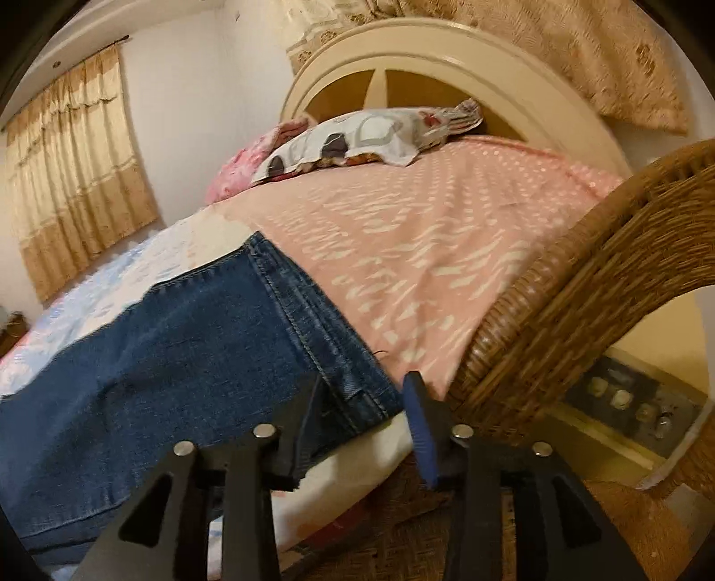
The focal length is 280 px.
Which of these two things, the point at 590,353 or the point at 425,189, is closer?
the point at 590,353

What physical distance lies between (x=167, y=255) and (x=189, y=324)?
21.7 centimetres

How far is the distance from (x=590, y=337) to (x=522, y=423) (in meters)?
0.064

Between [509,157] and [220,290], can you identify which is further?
[509,157]

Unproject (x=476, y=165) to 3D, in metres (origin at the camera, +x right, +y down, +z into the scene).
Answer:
(0.163, -0.200, 0.324)

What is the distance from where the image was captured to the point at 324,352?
13.0cm

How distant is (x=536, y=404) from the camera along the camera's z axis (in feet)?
0.410

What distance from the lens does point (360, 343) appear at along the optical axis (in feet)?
0.448

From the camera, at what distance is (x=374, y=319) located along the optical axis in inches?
5.87

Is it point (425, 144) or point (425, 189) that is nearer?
point (425, 189)

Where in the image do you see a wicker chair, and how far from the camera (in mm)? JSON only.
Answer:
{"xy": [581, 291], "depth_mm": 107}

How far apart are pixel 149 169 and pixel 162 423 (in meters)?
2.450

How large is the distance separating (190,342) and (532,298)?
0.178 m

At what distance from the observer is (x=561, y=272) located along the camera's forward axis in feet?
0.353

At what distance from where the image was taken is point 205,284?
0.533ft

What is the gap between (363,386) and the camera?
0.385 feet

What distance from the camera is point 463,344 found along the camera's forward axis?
0.394 ft

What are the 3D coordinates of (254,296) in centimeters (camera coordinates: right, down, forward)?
(-6.3, -0.6, 15.6)
